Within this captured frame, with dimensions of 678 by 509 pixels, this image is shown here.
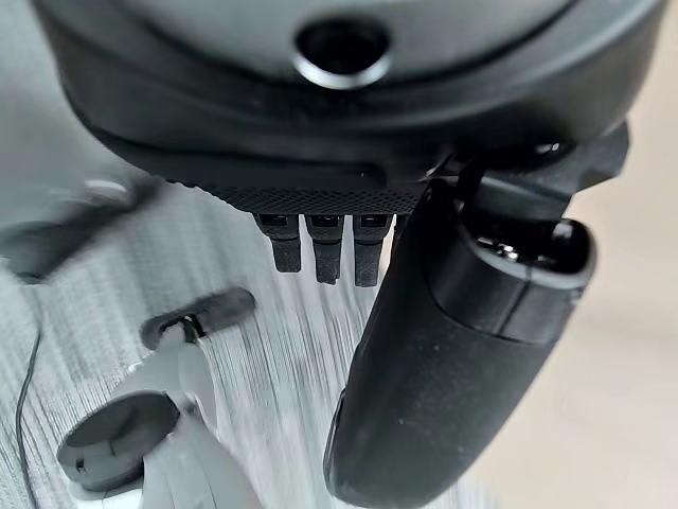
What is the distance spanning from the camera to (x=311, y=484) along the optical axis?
0.695 metres

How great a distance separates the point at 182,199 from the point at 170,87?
0.563 metres

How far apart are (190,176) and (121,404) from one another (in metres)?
0.322

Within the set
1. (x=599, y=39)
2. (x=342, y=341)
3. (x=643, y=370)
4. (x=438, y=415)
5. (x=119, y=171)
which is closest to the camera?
(x=599, y=39)

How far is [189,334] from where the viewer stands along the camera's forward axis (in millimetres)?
521

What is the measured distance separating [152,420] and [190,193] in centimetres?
38.1

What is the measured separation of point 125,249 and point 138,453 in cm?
37.5

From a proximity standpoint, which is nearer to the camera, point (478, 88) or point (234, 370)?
point (478, 88)

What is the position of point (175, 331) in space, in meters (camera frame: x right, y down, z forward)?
(-0.286, 0.103, 0.517)

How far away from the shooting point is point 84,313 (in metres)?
0.518

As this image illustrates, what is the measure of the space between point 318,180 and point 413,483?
2.99 inches

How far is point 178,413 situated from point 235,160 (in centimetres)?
32.2

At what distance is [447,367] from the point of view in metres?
0.061

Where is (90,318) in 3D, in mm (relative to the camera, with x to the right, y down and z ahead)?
(-426, 83, 522)

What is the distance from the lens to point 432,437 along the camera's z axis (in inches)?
2.79

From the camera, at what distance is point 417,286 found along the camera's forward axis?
5.7 centimetres

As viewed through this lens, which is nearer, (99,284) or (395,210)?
(395,210)

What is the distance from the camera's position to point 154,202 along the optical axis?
525mm

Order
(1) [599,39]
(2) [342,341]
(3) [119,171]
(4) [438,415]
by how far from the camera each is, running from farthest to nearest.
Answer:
(2) [342,341] > (3) [119,171] > (4) [438,415] > (1) [599,39]

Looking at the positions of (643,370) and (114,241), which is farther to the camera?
(114,241)

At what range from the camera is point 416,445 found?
0.073 m

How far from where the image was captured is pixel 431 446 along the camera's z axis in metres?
0.072

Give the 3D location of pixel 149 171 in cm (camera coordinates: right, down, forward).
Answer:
(-4.2, -2.0, 6.6)
